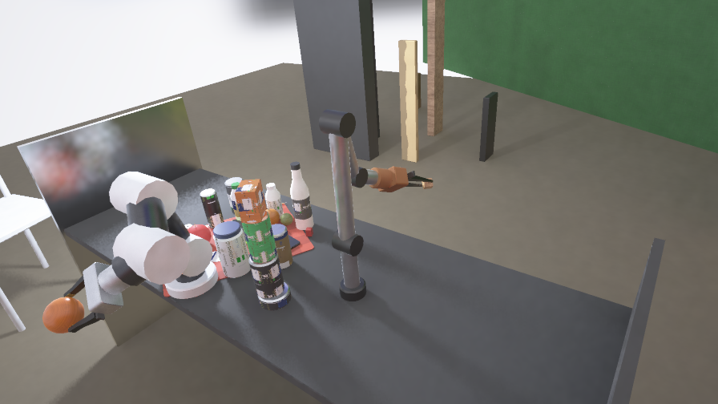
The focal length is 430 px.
The nearer to the camera, of the bottle located at column 300, row 199 and the can located at column 260, row 240, is the can.
In this photo, of the spot at pixel column 335, row 171 and the spot at pixel column 50, row 337, the one closer to the camera is the spot at pixel column 335, row 171.
The direct distance between the can located at column 260, row 240 and the bottle located at column 300, row 199 works out to 0.4 m.
